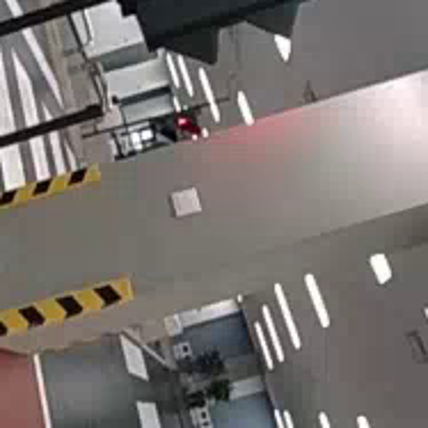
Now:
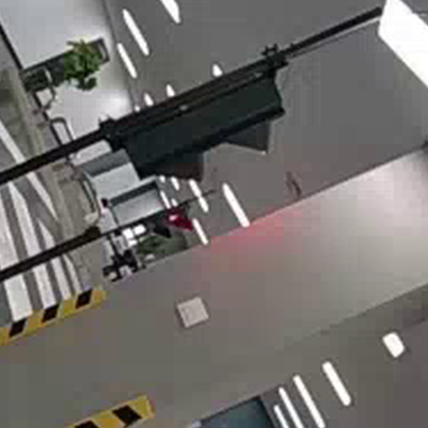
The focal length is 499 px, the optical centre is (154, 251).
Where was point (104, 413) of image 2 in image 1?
[85, 289]
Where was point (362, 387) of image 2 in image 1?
[343, 311]
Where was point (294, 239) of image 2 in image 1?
[300, 141]
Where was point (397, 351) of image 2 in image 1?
[383, 277]
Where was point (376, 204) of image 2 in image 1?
[392, 114]
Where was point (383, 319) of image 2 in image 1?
[375, 236]
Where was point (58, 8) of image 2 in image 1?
out of view
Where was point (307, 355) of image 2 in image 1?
[294, 263]
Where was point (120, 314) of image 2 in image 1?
[112, 196]
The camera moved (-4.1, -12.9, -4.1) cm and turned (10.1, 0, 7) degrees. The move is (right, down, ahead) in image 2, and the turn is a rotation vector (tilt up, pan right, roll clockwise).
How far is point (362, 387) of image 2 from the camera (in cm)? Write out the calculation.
Match in image 1: (343, 311)
Lens distortion: small
Without the rotation = (343, 311) rotated by (-10.1, 0, -7) degrees = (361, 378)
Parallax in y = 378 - 387 = -9 px, too small to triangulate
Depth ≈ 530.9 cm
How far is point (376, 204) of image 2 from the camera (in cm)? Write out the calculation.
Match in image 1: (392, 114)
Lens distortion: small
Without the rotation = (392, 114) rotated by (-10.1, 0, -7) degrees = (371, 178)
Parallax in y = 178 - 204 = -26 px
Pixels from centre = 178 - 251 = -73 px
Depth = (focal length · move down - pixels from centre · move ahead) / parallax = (499 · (-12.9) - (-73) · (-4.1)) / (-26) = (-6437.1 - 299.3) / (-26) = -6736.4 / (-26) = 259.1 cm
